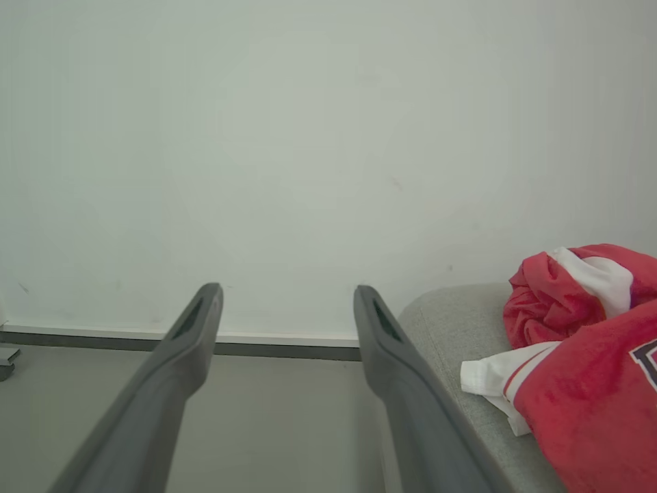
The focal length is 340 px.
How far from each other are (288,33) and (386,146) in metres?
0.25

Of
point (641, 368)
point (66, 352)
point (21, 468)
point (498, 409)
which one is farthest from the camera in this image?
point (66, 352)

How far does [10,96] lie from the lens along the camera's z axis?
1.951 ft

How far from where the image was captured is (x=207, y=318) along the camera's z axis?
89 mm

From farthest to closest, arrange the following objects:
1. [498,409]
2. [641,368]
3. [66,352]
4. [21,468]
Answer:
[66,352] → [21,468] → [498,409] → [641,368]

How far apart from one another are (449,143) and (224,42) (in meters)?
0.43

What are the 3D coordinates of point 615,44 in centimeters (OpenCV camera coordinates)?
(44.7, -31.4, 56.3)

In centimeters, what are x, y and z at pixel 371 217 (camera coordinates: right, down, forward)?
(8.3, -5.6, 68.3)

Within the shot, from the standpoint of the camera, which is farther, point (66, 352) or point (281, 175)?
point (66, 352)

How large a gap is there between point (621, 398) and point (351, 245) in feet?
1.72

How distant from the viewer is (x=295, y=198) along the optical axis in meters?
0.67

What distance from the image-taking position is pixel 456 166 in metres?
0.64

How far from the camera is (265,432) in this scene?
2.051 feet

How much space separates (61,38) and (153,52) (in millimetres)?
175

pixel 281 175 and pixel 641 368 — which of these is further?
pixel 281 175

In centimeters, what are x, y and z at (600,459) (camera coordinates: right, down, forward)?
(16.0, 12.5, 19.4)

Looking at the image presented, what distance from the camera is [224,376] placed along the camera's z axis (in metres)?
0.76

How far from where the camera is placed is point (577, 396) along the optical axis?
0.23 meters

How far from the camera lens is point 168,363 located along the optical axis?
0.238ft

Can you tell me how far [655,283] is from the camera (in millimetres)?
272

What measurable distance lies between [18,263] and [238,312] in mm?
559

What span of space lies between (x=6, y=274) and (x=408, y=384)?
1064mm

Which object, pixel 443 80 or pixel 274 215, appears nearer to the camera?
pixel 443 80
